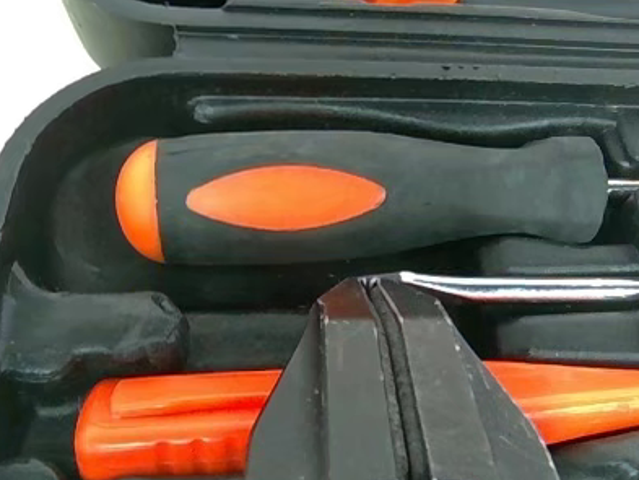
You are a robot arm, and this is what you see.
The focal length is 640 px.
How far off is the small orange screwdriver near (189, 422) from whoever took this picture? (Unit: centimetres) No need to be exact. -> 9 centimetres
what is distance between the point at (571, 23) and the point at (161, 388)
(Unit: centimetres) No need to be exact. -> 11 centimetres
Which of the two, the point at (73, 376) or the point at (514, 20), is further from the camera? -> The point at (514, 20)
Find the depth of the point at (519, 321). (Unit: centimetres) No need to be exact. -> 11 centimetres
Of the two, the point at (161, 388) and the point at (571, 23), which one is farther back? -> The point at (571, 23)
Along the viewing direction, how far away is the point at (299, 31)? (Unit: centimetres) No need to be exact. -> 12 centimetres
Where along the depth axis is the point at (482, 57), counting from the camera? (Unit: centimetres) No need to be exact. -> 13 centimetres
What is the distance between the small orange screwdriver near (189, 422) and the point at (482, 57), measured point to point? (Unit: centimetres) No need to be exact. -> 9 centimetres
